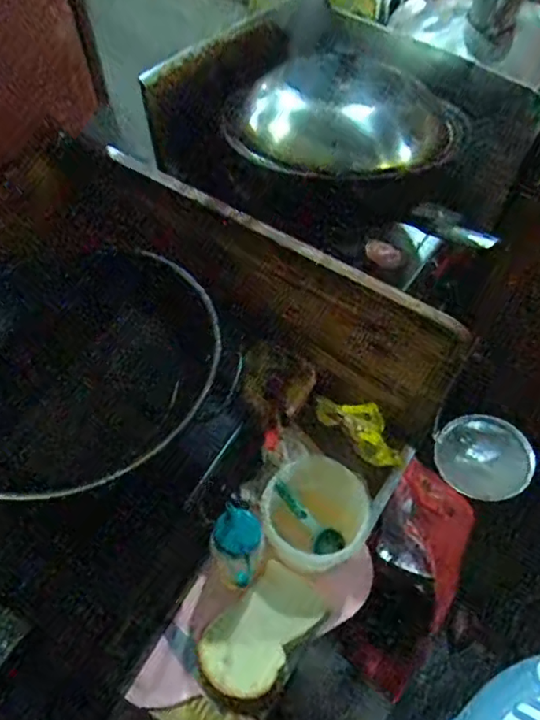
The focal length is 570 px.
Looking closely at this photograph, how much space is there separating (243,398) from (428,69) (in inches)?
22.56

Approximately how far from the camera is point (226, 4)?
71.85 inches

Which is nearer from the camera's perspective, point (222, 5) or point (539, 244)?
point (539, 244)

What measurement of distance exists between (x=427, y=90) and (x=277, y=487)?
0.59 m

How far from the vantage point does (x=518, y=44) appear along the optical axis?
100.3cm

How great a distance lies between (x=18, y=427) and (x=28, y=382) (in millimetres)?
54

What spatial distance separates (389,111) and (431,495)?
21.73 inches

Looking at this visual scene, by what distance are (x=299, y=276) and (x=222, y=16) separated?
153.5cm

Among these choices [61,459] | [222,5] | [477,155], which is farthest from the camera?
[222,5]

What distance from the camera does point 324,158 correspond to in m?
0.75

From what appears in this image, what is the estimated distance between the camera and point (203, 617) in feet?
2.18

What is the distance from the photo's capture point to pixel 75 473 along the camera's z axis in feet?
2.26

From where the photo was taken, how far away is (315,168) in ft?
2.48

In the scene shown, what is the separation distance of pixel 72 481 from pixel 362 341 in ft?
1.26

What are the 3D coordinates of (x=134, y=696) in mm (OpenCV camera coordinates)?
(-147, 363, 620)

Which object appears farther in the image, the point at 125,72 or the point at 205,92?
the point at 125,72

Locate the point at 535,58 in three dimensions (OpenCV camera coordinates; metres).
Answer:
(0.480, -0.544, 1.038)

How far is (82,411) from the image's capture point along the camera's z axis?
70.9cm

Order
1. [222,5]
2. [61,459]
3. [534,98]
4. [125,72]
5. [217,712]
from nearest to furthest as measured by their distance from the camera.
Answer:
[217,712], [61,459], [534,98], [222,5], [125,72]

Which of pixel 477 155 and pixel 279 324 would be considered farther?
pixel 477 155

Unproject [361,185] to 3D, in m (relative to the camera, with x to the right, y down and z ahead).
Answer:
(0.121, -0.230, 0.758)

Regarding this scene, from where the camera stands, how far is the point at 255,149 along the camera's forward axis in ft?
2.50

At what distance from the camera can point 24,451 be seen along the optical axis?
67.2 cm
